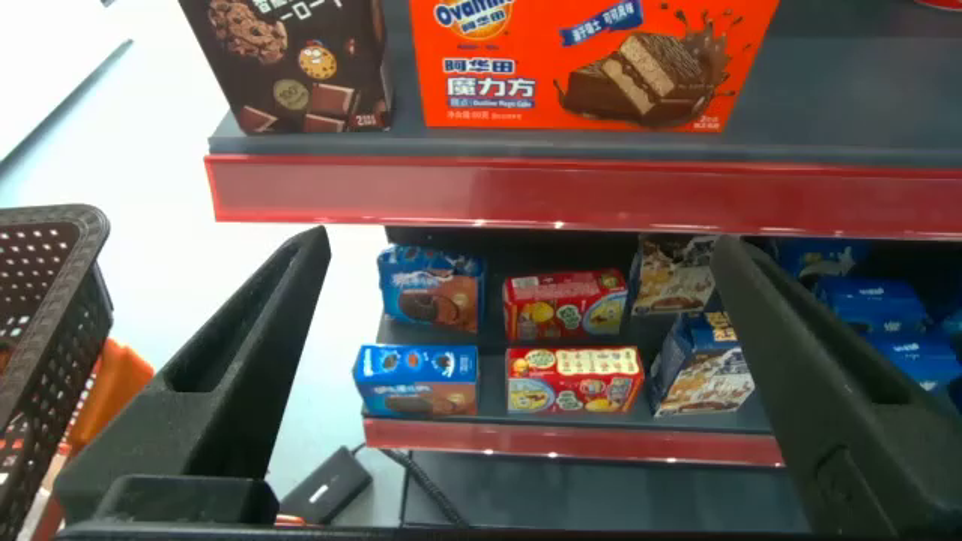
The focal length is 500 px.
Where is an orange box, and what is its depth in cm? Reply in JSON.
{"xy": [589, 65], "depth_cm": 25.3}
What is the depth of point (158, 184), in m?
1.61
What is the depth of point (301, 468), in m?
1.05
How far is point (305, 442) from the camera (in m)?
1.09
